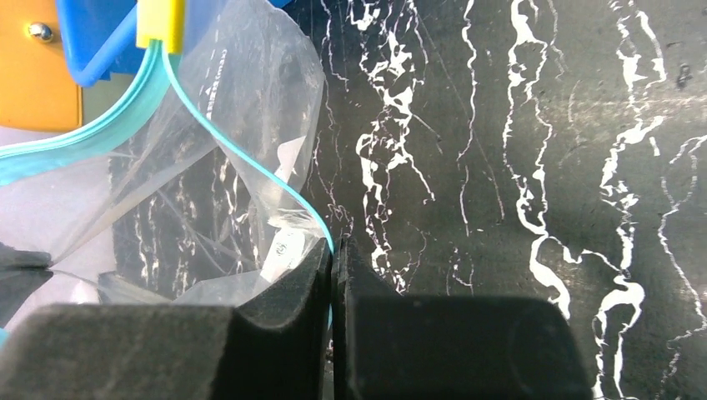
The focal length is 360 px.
direct distance pixel (498, 106)–pixel (674, 345) (mm) = 183
pixel (38, 266) camera depth (mm) = 168
depth at pixel (530, 52) (mm) = 245
larger camera distance pixel (498, 106) or pixel (331, 204) = pixel (331, 204)
distance from camera to pixel (670, 309) (mm) = 211
